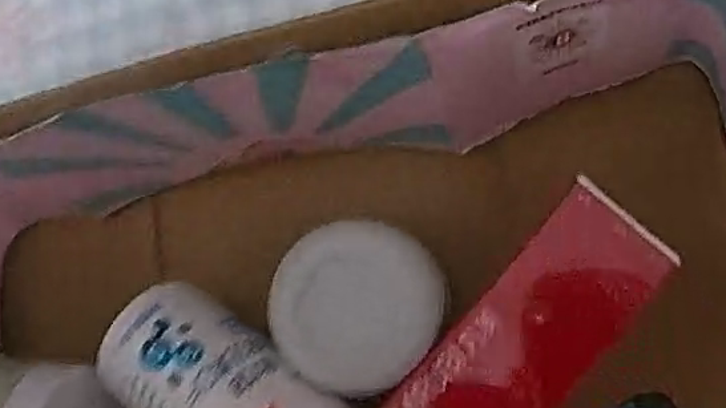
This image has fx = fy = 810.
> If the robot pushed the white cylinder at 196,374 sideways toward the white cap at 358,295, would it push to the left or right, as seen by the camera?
Right.
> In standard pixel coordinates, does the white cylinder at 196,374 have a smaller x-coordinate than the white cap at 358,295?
Yes.
